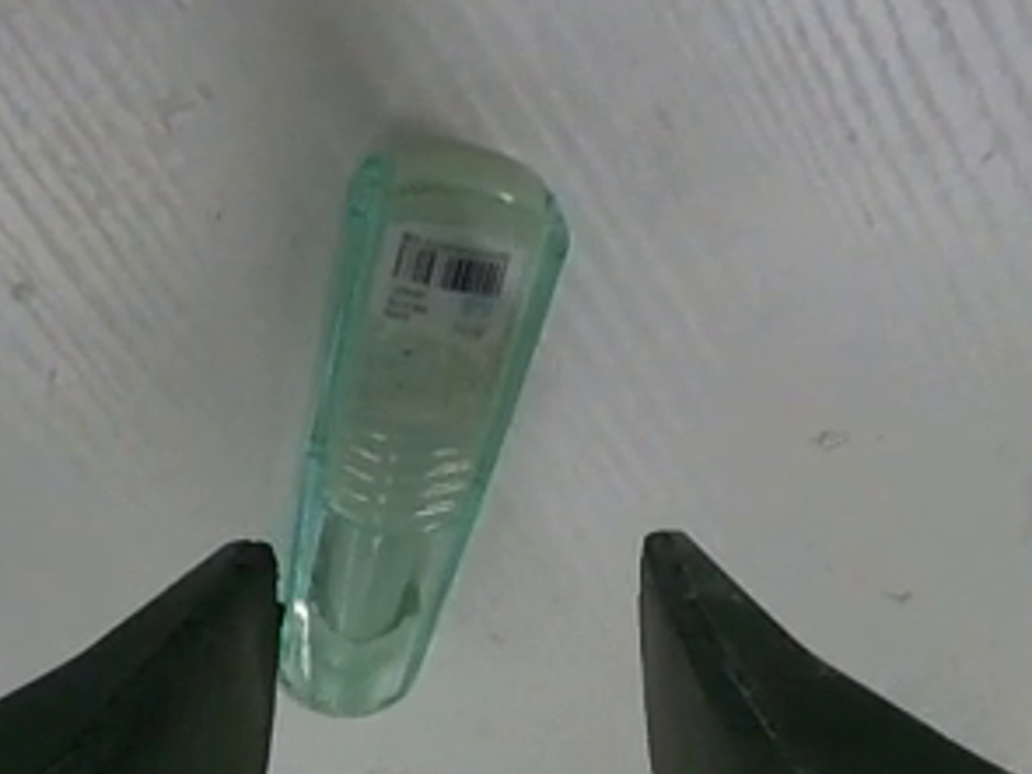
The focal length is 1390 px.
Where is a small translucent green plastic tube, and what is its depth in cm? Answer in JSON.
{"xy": [456, 243], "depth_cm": 16.2}
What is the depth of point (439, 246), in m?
0.162
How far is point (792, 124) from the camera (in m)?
0.173
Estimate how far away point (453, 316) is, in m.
0.166
